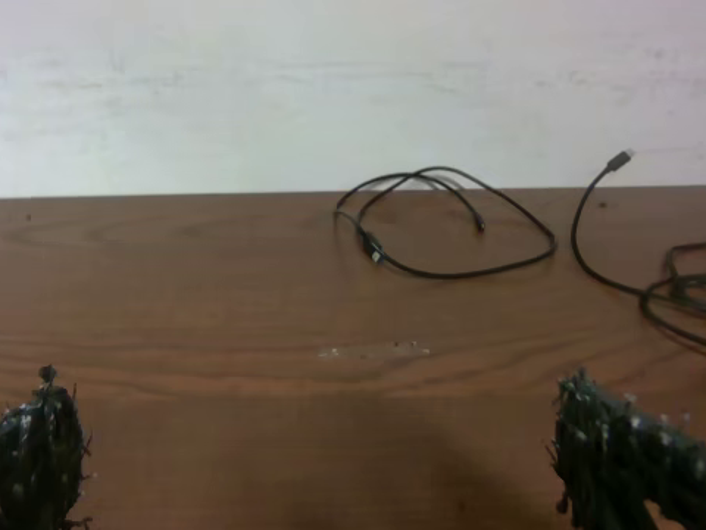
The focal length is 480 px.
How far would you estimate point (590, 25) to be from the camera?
54.2 centimetres

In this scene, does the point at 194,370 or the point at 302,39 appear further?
the point at 302,39

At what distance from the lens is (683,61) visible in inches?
22.46

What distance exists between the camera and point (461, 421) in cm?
31.0

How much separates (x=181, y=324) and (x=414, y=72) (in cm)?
38.0

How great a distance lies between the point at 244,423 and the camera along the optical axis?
11.87 inches

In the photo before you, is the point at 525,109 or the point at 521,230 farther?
the point at 525,109

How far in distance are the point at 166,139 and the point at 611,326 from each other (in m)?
0.504

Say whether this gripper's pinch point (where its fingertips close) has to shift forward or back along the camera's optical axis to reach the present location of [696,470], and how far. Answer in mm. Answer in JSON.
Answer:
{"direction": "back", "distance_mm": 26}

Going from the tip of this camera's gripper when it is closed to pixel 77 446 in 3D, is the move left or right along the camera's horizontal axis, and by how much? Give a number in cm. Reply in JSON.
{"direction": "left", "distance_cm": 4.7}

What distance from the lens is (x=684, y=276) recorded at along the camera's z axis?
46.1 cm

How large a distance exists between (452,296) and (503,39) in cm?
31.0

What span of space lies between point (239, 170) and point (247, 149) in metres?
0.029

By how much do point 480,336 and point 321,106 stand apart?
0.330m

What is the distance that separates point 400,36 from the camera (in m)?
0.530

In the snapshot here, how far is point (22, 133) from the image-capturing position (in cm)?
54.3

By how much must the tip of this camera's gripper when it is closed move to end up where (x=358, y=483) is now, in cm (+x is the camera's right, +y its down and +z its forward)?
(1.2, 8.9, 17.6)

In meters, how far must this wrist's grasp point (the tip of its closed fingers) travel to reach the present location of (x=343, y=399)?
0.233

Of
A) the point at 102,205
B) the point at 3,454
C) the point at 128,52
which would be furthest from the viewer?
the point at 102,205

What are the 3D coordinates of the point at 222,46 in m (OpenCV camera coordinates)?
(-0.145, -0.243, 0.517)

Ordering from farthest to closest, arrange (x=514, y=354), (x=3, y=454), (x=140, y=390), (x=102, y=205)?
(x=102, y=205)
(x=514, y=354)
(x=140, y=390)
(x=3, y=454)

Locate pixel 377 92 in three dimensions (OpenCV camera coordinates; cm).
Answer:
(2.7, -20.1, 55.8)

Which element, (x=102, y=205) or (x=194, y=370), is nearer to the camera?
(x=194, y=370)

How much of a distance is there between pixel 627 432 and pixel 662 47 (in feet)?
2.060

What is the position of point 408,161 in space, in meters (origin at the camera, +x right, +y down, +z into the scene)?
(0.067, -0.129, 0.604)

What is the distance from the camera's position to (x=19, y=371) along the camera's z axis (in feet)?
1.077

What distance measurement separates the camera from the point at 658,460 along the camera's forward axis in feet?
0.240
